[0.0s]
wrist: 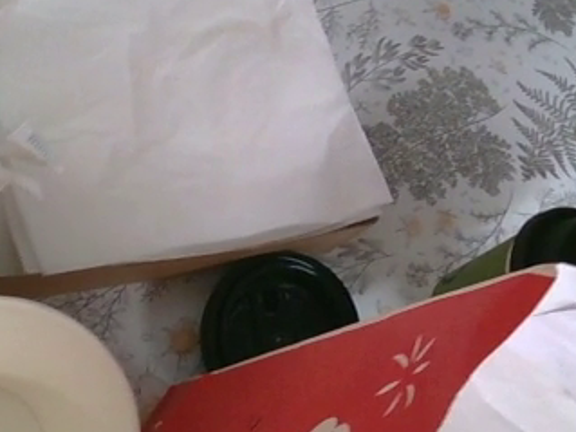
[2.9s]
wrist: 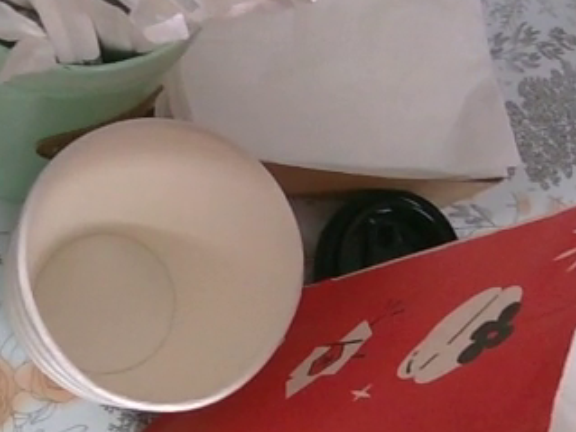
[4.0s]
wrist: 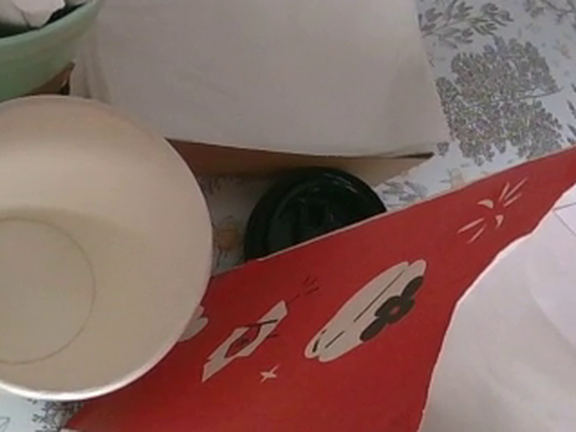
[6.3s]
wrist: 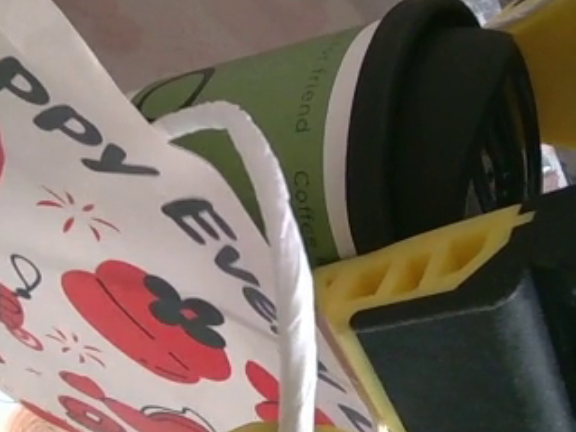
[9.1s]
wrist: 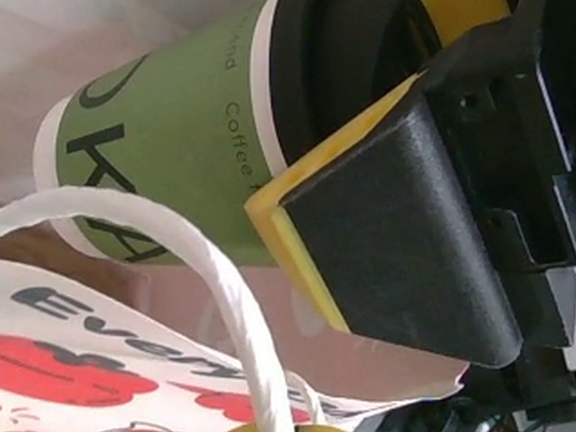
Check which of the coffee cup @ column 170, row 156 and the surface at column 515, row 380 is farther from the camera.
The surface at column 515, row 380

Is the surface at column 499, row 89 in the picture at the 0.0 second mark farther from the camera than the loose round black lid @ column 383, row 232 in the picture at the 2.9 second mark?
Yes

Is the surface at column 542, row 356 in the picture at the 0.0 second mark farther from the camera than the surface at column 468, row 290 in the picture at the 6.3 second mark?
Yes

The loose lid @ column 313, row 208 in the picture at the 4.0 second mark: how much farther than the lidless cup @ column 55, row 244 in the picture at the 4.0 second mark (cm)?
8.9 cm

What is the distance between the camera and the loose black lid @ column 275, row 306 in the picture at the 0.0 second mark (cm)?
38.4 cm

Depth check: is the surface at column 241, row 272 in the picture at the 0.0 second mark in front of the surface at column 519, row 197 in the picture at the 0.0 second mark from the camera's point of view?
Yes

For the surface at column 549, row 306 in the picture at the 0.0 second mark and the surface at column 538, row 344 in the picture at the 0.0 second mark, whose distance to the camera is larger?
The surface at column 538, row 344 in the picture at the 0.0 second mark

